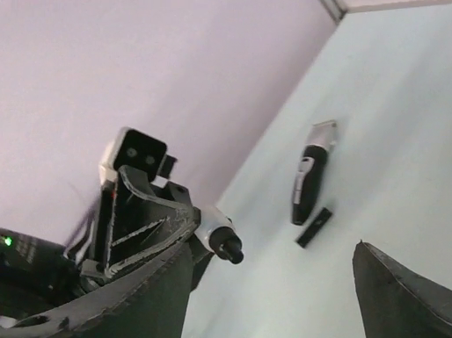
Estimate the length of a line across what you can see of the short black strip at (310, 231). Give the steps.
Physical span ~ 6.5 cm
Opposite edges: (299, 245), (328, 210)
Span in the image = sqrt((328 - 299)**2 + (245 - 210)**2) = 45 px
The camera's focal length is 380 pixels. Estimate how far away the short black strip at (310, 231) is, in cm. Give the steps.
Distance from the camera = focal length * physical span / span in the image = 380 * 6.5 / 45 = 54.9 cm
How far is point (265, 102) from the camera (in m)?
0.818
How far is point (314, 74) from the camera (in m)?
0.750
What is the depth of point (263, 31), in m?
0.764
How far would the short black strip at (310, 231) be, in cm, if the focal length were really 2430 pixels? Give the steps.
Distance from the camera = focal length * physical span / span in the image = 2430 * 6.5 / 45 = 351.0 cm
